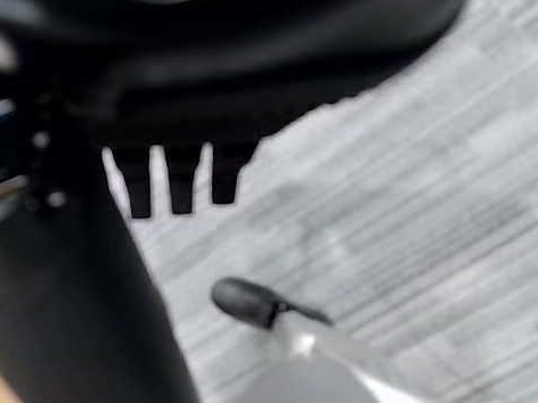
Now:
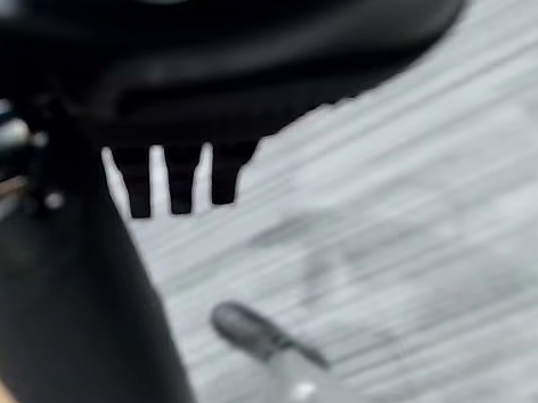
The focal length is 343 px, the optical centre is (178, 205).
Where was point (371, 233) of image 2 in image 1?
[356, 189]
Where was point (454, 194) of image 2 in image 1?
[431, 138]
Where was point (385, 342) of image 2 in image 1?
[385, 292]
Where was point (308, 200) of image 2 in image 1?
[291, 166]
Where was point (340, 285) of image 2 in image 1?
[333, 244]
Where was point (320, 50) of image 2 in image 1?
on the gripper
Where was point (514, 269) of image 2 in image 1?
[499, 202]
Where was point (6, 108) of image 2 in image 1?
on the gripper
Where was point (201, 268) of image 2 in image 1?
[195, 248]
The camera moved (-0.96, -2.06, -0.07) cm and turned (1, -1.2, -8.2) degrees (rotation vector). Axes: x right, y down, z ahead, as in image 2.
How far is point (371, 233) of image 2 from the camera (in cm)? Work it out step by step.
In image 1: (356, 189)
Lens distortion: small
Without the rotation = (356, 189) rotated by (-1, 1.2, 8.2) degrees = (365, 221)
Parallax in y = 221 - 233 = -12 px
Pixels from centre = 221 - 205 = 16 px
Depth = (focal length * move down - pixels from centre * move ahead) / parallax = (343 * (-2.06) - 16 * (-0.07)) / (-12) = (-706.58 - (-1.12)) / (-12) = -705.46 / (-12) = 58.8 cm
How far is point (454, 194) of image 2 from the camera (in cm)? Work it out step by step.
In image 1: (431, 138)
Lens distortion: small
Without the rotation = (431, 138) rotated by (-1, 1.2, 8.2) degrees = (448, 181)
Parallax in y = 181 - 194 = -13 px
Pixels from centre = 181 - 205 = -24 px
Depth = (focal length * move down - pixels from centre * move ahead) / parallax = (343 * (-2.06) - (-24) * (-0.07)) / (-13) = (-706.58 - 1.68) / (-13) = -708.26 / (-13) = 54.5 cm
